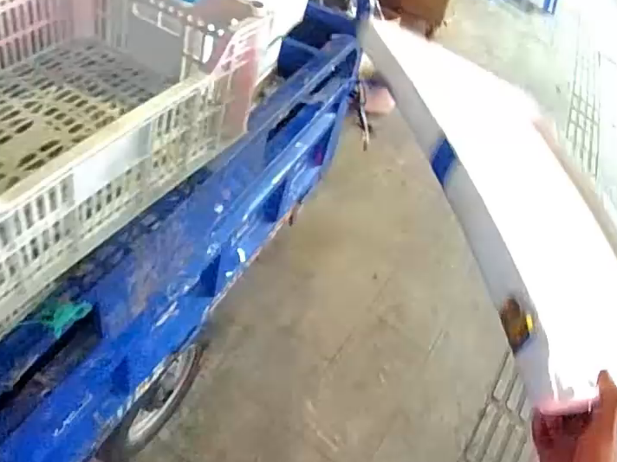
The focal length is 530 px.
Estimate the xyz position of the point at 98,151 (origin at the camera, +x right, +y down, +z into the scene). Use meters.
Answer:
(-0.203, -0.081, 0.491)

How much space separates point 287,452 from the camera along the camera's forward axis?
1.652 m

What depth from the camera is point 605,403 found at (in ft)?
1.428

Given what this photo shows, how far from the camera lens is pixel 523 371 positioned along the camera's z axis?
455mm

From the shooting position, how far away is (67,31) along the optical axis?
0.788 m

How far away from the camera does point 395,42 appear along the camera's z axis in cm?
74.0

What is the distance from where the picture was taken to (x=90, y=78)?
29.95 inches

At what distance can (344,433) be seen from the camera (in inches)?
69.40

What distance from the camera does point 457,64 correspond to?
87.9 centimetres

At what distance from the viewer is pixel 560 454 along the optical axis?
444mm
